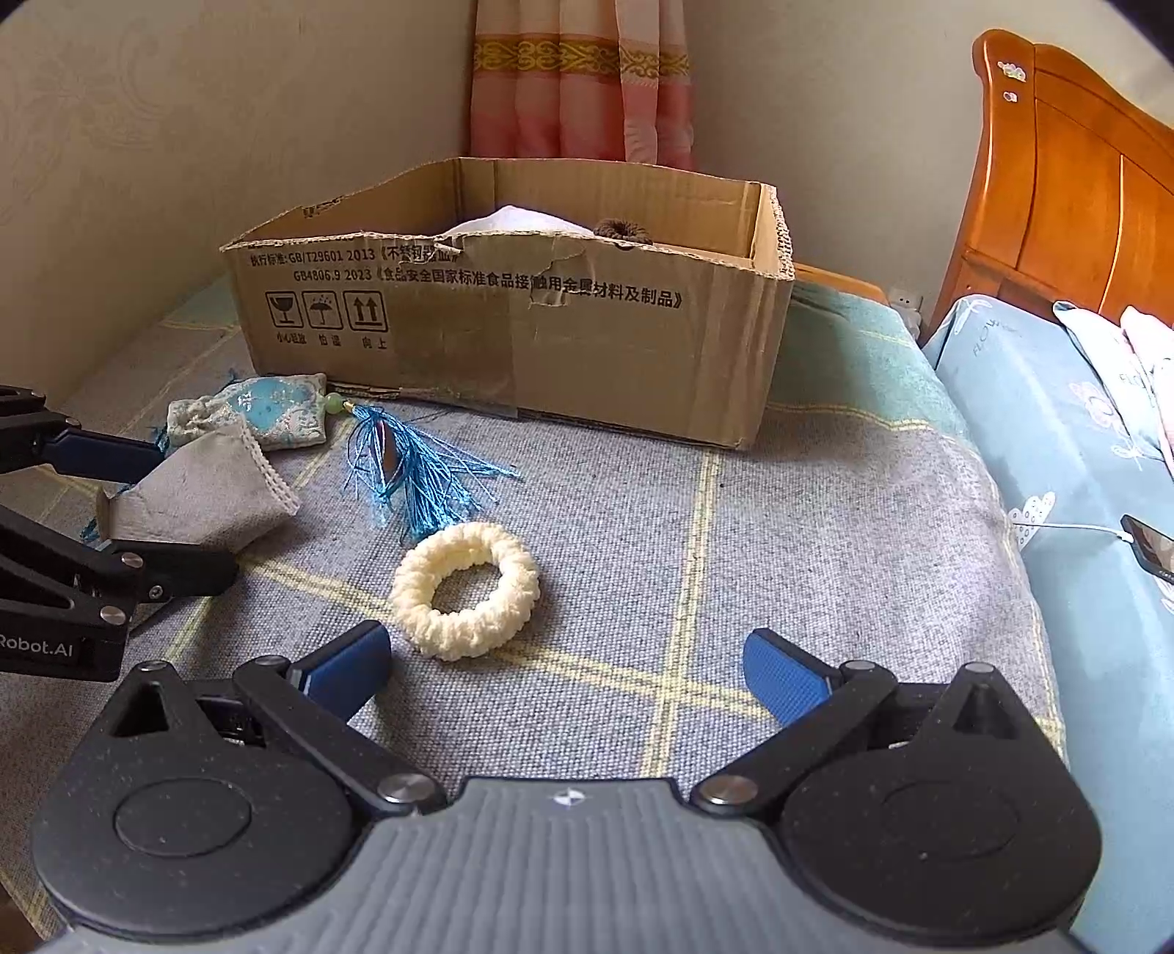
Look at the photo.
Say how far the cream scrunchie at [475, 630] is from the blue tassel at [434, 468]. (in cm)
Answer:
approximately 7.8 centimeters
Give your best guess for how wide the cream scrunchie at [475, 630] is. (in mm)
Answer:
approximately 42 millimeters
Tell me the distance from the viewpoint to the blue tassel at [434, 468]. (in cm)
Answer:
approximately 20.0 centimeters
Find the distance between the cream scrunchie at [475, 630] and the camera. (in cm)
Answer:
approximately 14.3 centimeters
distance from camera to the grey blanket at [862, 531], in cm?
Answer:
approximately 18.4 centimeters
